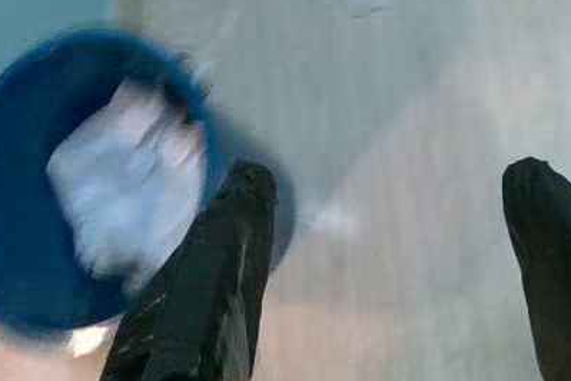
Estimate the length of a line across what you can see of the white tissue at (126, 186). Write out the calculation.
Real size ≈ 19.6 cm
Edge pixels: (74, 244), (185, 123)
Size in pixels = √((185 - 74)² + (244 - 123)²) = 164 px
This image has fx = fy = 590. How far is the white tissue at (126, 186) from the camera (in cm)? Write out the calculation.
Depth = focal length × real size / size in pixels = 590 × 19.6 / 164 = 70.5 cm
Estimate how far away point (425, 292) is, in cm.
75.7
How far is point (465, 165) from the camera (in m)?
0.770
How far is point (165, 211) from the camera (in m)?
0.714
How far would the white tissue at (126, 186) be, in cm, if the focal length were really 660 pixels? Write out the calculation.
Depth = focal length × real size / size in pixels = 660 × 19.6 / 164 = 78.9 cm
